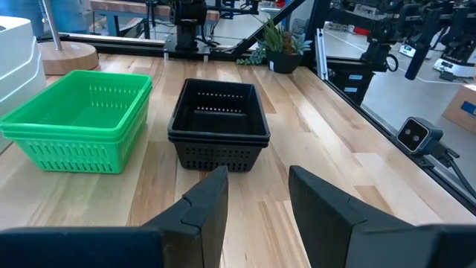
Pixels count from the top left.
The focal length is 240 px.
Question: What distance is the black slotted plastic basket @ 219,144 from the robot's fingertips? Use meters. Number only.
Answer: 0.175

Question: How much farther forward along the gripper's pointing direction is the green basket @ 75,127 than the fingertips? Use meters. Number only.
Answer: 0.134

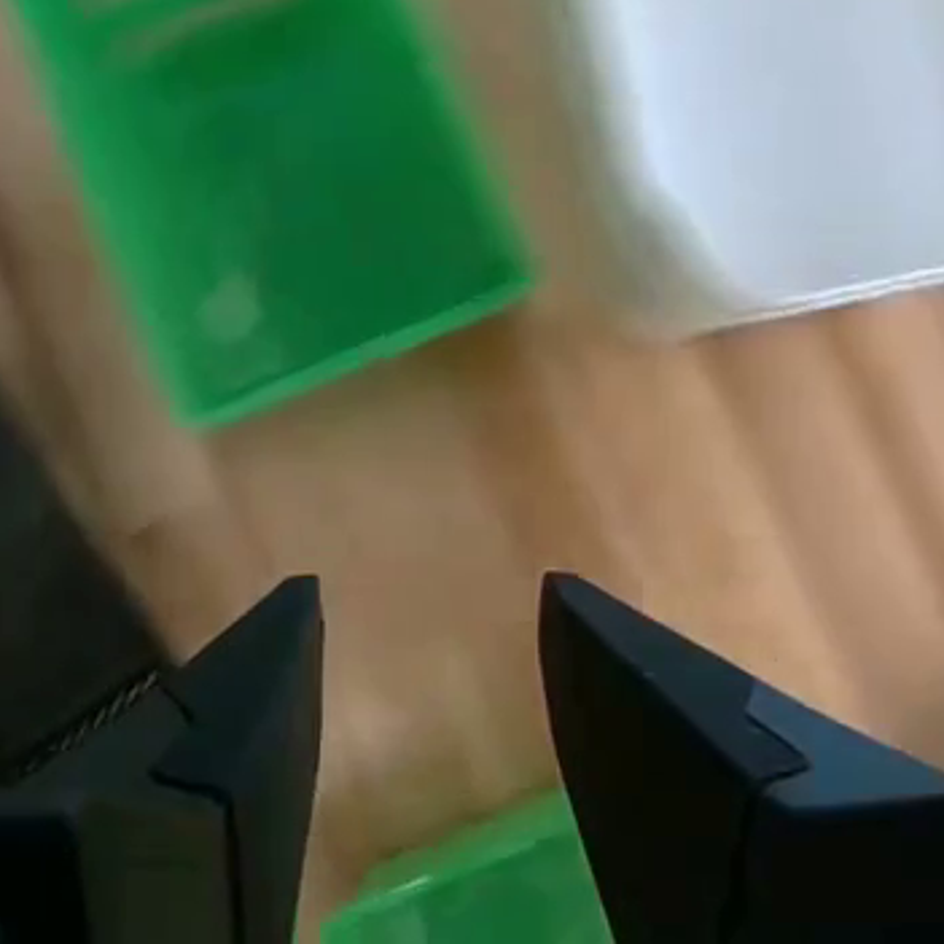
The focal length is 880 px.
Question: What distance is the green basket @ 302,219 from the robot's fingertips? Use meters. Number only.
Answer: 0.236

